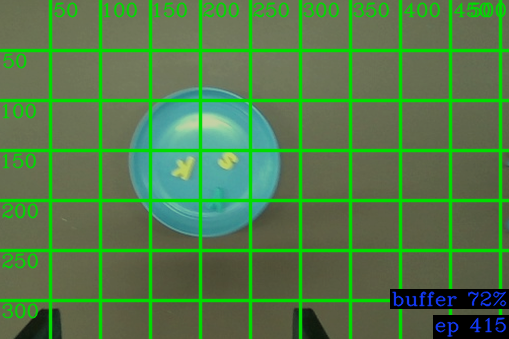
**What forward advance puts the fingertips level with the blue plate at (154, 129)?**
374 mm

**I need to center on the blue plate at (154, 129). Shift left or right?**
left

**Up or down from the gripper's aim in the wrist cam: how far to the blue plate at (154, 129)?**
up by 83 mm

